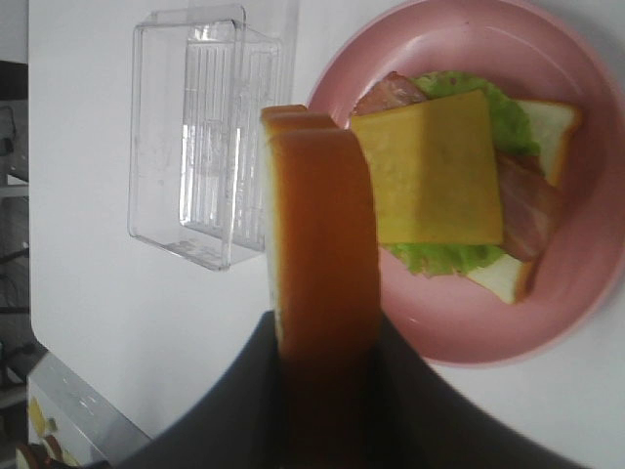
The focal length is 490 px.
Question: Is the distance from the camera to the spot at 213,105 smaller than the distance from the camera to the spot at 348,407?
A) No
B) Yes
Answer: A

Question: depth from camera for the spot at 118,315
A) 58.0 cm
B) 96.5 cm
Answer: A

Question: What's the distance between the spot at 160,284 and the spot at 348,407?
A) 23.6 cm
B) 46.2 cm
Answer: B

Question: From this vantage point, how far off is the spot at 539,317?
A) 26.3 cm
B) 13.7 cm
C) 50.3 cm
Answer: A

